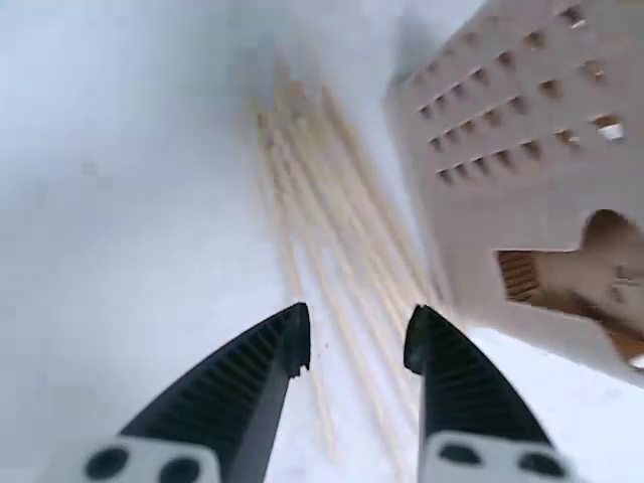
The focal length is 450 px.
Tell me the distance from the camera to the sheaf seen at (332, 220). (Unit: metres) 0.228m
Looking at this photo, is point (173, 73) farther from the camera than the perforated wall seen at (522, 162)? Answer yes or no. yes
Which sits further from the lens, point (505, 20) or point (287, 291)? point (287, 291)
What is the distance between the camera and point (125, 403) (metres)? 0.206m
